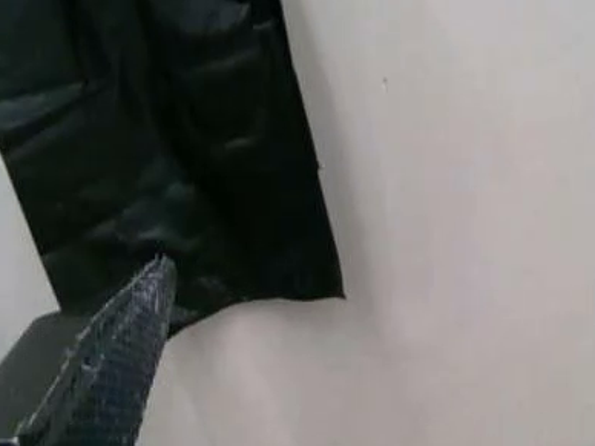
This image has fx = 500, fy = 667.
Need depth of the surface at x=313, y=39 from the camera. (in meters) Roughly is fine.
About 0.49 m.
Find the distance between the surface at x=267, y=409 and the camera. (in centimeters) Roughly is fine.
I'd say 63 cm.
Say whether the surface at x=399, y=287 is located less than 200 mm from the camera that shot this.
No.
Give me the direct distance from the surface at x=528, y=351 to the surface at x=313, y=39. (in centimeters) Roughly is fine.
Approximately 34 cm.
